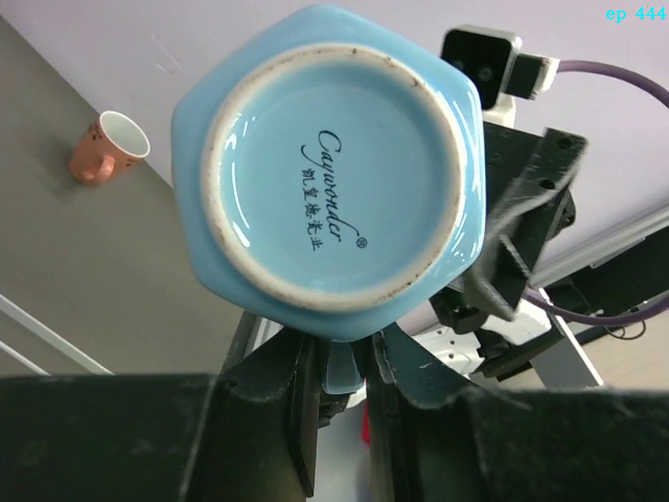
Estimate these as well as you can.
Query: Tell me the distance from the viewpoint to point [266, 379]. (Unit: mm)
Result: 75 mm
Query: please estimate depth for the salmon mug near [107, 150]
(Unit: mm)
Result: 485 mm
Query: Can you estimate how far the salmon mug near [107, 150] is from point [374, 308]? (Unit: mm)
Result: 513 mm
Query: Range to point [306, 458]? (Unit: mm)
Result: 80 mm
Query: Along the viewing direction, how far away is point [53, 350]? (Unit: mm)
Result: 388 mm
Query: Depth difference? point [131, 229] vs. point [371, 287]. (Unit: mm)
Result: 480 mm
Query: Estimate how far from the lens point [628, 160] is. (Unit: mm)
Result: 716 mm
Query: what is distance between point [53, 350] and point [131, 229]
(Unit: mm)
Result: 210 mm
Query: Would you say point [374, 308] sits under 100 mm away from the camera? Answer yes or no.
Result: yes
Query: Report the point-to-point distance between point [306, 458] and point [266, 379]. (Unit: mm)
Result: 19 mm
